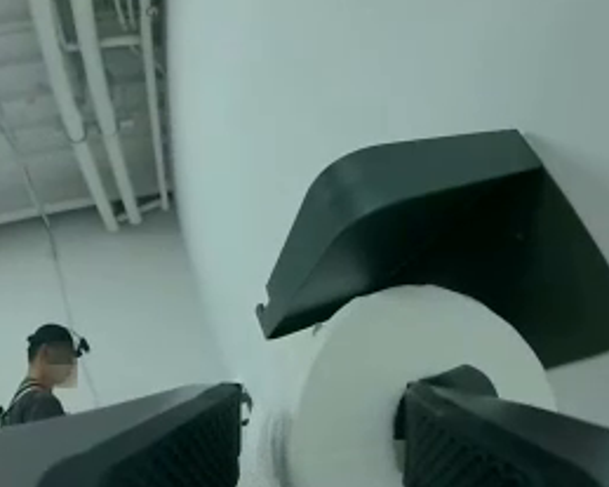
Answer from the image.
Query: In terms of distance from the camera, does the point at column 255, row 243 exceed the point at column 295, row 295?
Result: yes
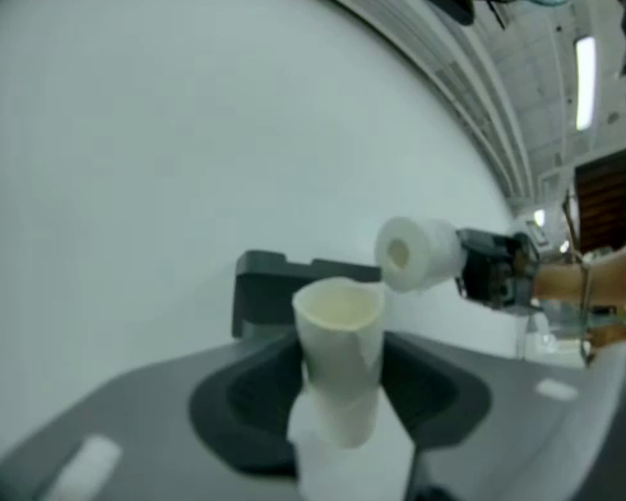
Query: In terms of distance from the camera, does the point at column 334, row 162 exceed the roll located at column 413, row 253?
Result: yes
